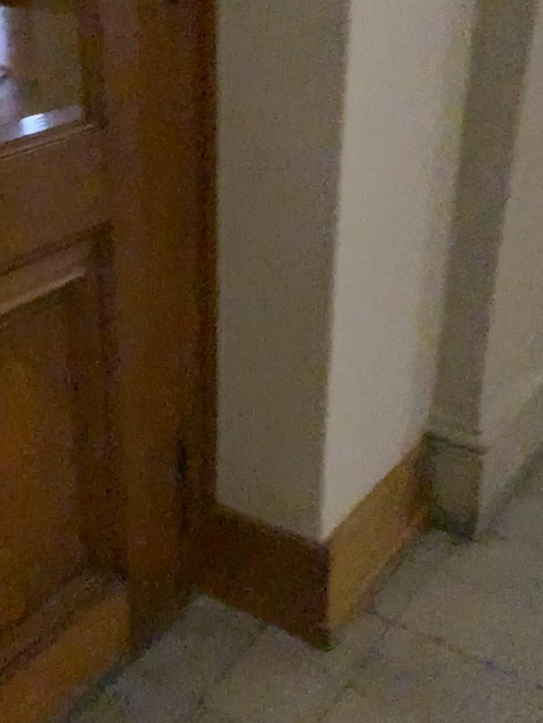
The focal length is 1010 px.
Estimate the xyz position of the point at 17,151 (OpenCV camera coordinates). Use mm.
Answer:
(-343, -284, 1345)

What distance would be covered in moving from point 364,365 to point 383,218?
290 millimetres

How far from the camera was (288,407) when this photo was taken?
6.24ft

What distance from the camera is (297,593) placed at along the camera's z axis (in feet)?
6.68

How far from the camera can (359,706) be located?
6.19 ft

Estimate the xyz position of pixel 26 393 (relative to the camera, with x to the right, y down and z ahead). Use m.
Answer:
(-0.37, 0.05, 1.51)

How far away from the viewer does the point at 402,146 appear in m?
1.86

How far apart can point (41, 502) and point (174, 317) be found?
0.42 m

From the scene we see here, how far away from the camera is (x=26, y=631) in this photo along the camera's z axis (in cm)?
165

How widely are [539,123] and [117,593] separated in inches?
50.8

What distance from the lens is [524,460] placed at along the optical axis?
8.60 ft

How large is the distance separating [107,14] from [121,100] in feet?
0.40

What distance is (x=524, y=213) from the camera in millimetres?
2261

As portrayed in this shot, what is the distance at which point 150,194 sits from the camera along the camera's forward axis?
163 centimetres

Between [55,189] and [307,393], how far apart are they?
0.64 m

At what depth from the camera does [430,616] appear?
2106 mm

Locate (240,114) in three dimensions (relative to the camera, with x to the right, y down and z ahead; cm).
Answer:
(-5, -41, 168)
